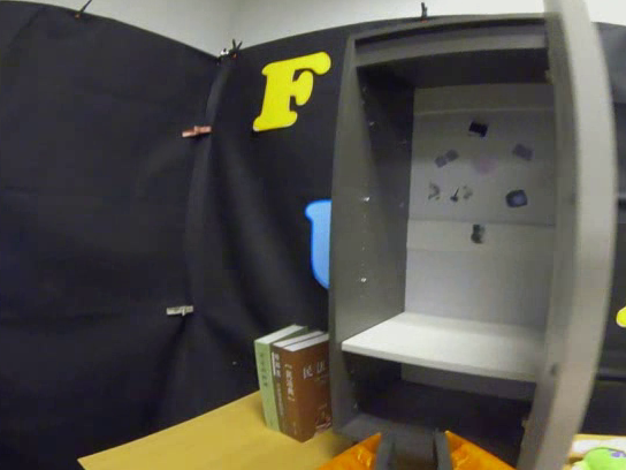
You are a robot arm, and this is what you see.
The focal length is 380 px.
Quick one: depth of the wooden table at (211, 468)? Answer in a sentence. Along the camera's viewing axis, the wooden table at (211, 468) is 413 mm out.
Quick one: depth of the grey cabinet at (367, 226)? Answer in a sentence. Along the camera's viewing axis, the grey cabinet at (367, 226) is 363 mm out.
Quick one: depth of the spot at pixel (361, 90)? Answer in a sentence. Along the camera's viewing axis, the spot at pixel (361, 90) is 352 mm out.
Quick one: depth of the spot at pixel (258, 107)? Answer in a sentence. Along the camera's viewing axis, the spot at pixel (258, 107) is 848 mm out.
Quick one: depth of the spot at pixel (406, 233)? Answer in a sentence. Along the camera's viewing axis, the spot at pixel (406, 233) is 408 mm out.
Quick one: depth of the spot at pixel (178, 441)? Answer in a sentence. Along the camera's viewing axis, the spot at pixel (178, 441) is 474 mm out.
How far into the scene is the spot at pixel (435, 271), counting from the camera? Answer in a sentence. Along the camera's viewing axis, the spot at pixel (435, 271) is 388 mm out.
